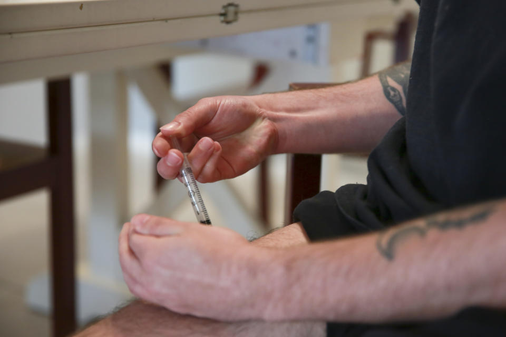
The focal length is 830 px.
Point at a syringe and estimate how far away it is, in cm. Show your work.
Position in the image: (191, 187)
Opposite edges: (172, 136), (205, 224)
Apparent size = sqrt((205 - 172)**2 + (224 - 136)**2) = 94 px
Physical size ~ 7.5 cm
Distance = focal length * physical size / apparent size = 830 * 7.5 / 94 = 66.2 cm
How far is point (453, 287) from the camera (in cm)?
50.6
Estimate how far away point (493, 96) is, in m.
0.556
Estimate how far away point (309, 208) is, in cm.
63.9
